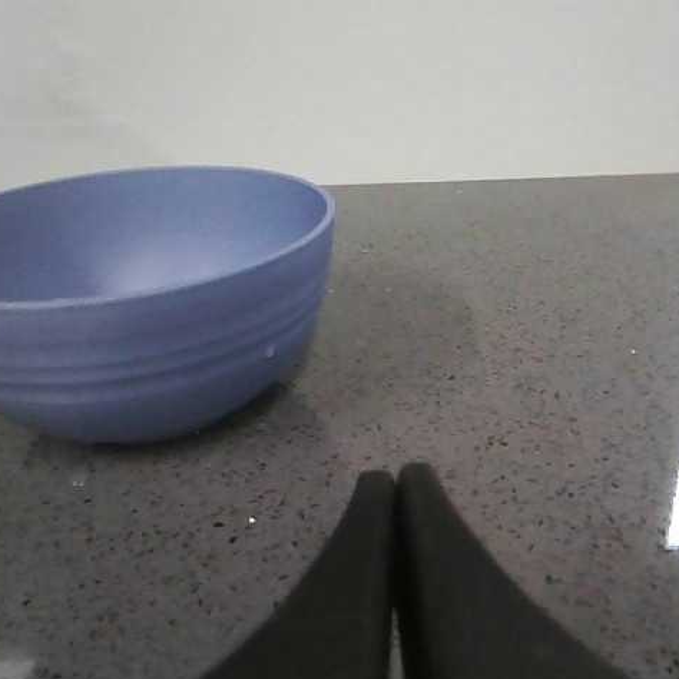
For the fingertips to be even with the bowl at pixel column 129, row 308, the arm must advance 3.2 in.
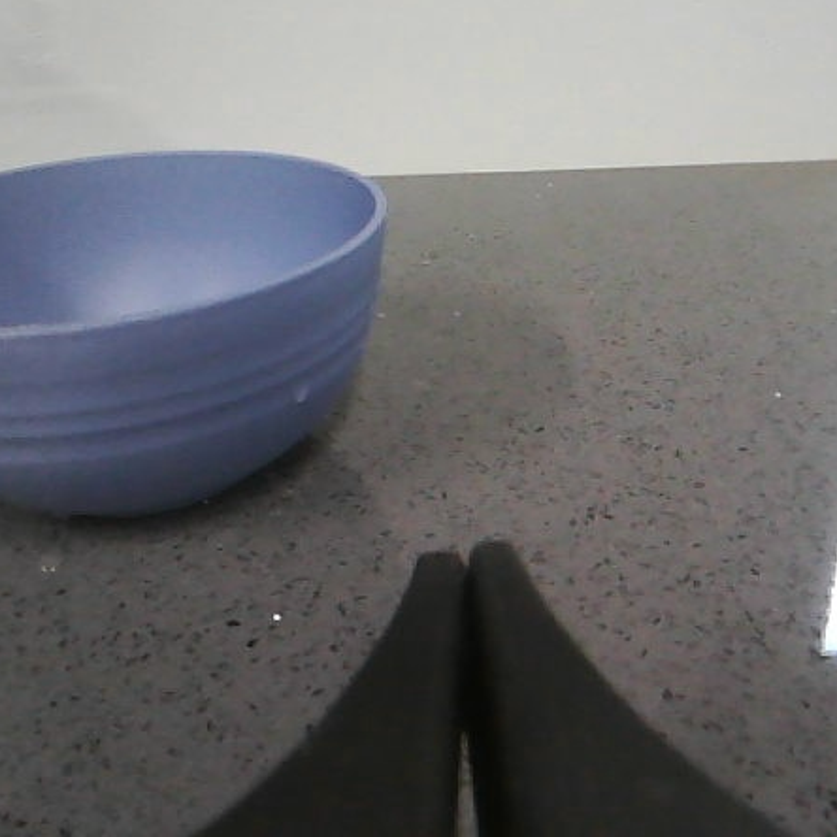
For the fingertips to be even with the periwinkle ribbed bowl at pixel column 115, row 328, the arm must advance 3.2 in.
